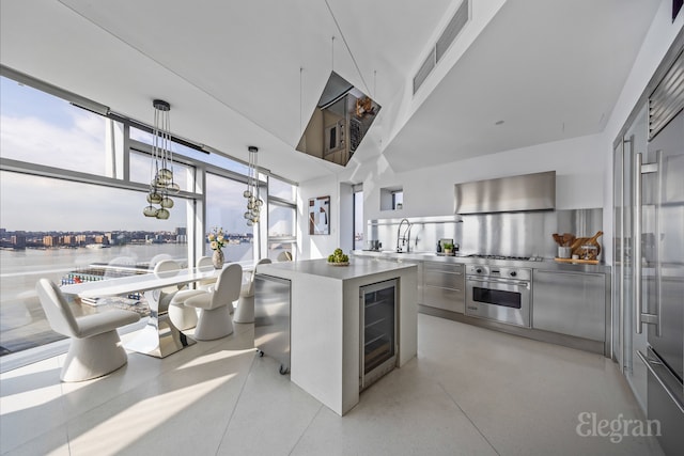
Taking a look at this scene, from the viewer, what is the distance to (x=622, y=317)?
84.7 inches

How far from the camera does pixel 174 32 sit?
1.85m

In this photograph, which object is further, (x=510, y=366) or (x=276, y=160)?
(x=276, y=160)

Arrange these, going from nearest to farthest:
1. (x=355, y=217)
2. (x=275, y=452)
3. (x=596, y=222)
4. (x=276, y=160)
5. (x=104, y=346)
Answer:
(x=275, y=452) → (x=104, y=346) → (x=596, y=222) → (x=276, y=160) → (x=355, y=217)

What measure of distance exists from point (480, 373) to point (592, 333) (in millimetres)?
1489

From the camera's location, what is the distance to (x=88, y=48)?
1.97 m

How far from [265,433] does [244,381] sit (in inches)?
25.6

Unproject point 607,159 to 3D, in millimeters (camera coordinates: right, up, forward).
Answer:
(3068, 790, 2822)

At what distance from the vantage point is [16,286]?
8.06ft

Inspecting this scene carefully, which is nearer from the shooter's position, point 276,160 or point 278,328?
point 278,328

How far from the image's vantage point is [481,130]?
3064 mm

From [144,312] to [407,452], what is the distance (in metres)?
3.68

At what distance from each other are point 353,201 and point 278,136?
3.11 metres

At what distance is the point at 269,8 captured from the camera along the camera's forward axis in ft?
5.57

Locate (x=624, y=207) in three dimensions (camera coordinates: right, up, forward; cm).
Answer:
(241, 17, 208)

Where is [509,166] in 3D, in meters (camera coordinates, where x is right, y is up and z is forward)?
(2.58, 0.96, 3.77)

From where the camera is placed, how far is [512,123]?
2848mm

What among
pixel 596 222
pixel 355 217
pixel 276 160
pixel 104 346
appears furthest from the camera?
pixel 355 217

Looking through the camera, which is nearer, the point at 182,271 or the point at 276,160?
the point at 182,271

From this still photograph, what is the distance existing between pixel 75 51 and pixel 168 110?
955mm

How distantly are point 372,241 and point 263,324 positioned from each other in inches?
129

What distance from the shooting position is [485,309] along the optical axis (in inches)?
130

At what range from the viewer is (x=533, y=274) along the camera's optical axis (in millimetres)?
2955
